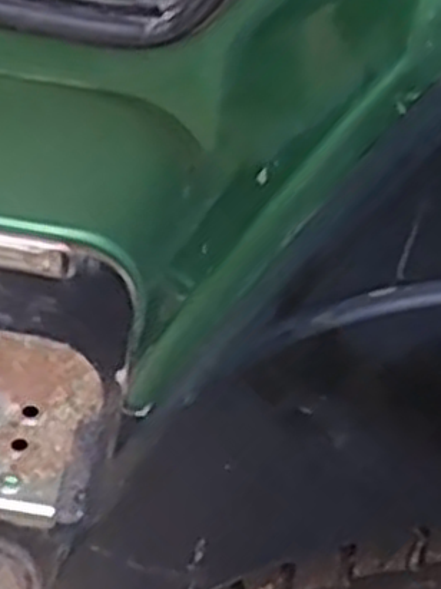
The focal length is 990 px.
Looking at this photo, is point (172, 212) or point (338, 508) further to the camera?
point (172, 212)

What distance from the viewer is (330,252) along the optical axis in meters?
0.608

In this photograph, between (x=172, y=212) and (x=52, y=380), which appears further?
(x=52, y=380)

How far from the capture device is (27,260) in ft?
3.065

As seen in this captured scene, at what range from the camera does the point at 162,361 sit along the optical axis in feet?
2.480

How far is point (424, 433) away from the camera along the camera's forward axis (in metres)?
0.660

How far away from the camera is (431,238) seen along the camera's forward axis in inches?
22.96

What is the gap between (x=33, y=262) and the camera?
937mm

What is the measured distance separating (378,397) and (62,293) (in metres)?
0.418

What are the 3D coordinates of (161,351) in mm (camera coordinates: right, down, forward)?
(-46, 44, 754)

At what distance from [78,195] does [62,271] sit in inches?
3.98

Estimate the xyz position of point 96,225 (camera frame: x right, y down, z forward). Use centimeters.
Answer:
(-11.1, -6.0, 88.2)

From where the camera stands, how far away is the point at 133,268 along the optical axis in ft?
2.922

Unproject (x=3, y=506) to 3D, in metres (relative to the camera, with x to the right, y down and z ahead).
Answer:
(-0.196, 0.191, 0.872)

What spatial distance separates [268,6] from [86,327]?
43.1cm

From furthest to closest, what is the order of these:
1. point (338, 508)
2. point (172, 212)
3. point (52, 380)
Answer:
point (52, 380)
point (172, 212)
point (338, 508)

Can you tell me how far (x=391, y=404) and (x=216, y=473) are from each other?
151 millimetres

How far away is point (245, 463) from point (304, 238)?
0.596 feet

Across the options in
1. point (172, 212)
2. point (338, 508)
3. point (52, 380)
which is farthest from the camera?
point (52, 380)

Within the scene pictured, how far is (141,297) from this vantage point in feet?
2.892

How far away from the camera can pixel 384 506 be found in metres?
0.710

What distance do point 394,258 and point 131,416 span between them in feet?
0.951
